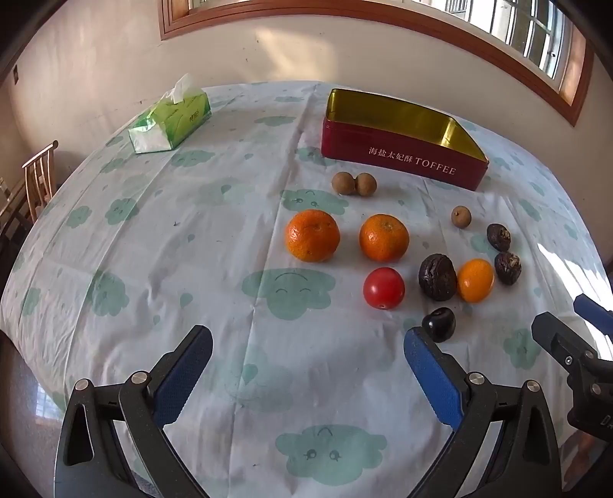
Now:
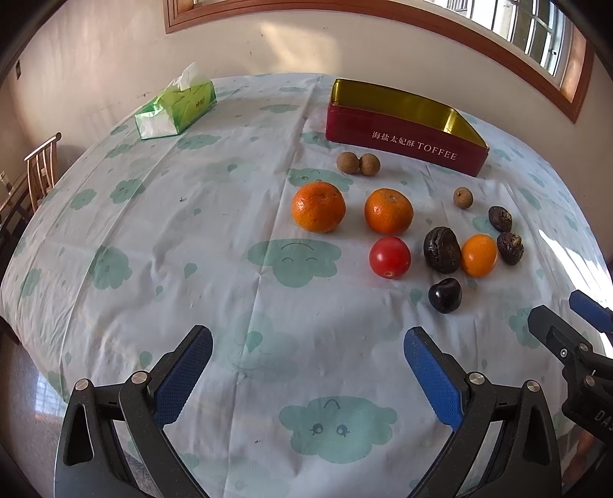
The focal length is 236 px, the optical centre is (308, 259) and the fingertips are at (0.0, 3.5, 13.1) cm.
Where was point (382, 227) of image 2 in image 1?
[377, 256]
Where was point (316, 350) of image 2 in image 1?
[310, 382]
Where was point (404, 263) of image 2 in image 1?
[398, 295]
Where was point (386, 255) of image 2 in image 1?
[380, 287]
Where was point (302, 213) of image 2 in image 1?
[295, 245]
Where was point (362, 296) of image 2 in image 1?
[355, 328]
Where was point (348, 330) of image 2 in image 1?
[342, 362]
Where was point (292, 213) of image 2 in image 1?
[286, 243]
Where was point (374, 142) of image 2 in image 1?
[370, 158]
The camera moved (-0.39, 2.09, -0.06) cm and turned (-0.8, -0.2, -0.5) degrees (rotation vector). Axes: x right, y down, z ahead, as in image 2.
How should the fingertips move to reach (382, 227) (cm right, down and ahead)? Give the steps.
Match in image 1: (377, 256)
Lens distortion: small
Corrected for the turn = (377, 256) rotated by (0.8, 0.2, 0.5) degrees = (378, 253)
Shift in y = 253 - 227 = 26 px
Pixels from centre = 253 - 259 = -6 px
Depth = (focal length * move down - pixels from centre * move ahead) / shift = (236 * 2.09 - (-6) * (-0.06)) / 26 = (493.24 - 0.36) / 26 = 492.88 / 26 = 19.0 cm
Right of the camera ≈ 6.2 cm
Down from the camera ≈ -2.7 cm
From the fingertips = (right, down, depth) - fingertips = (6.2, -2.7, 19.0) - (0.0, 3.5, 13.1) = (6.2, -6.2, 5.9) cm
Between the fingers? no
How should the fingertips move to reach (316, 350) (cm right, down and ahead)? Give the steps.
Match in image 1: (310, 382)
Lens distortion: too large to triangulate
Depth ≈ 14.0 cm
Right of the camera ≈ 0.5 cm
Down from the camera ≈ 5.7 cm
From the fingertips = (right, down, depth) - fingertips = (0.5, 5.7, 14.0) - (0.0, 3.5, 13.1) = (0.5, 2.2, 0.9) cm
Between the fingers? no
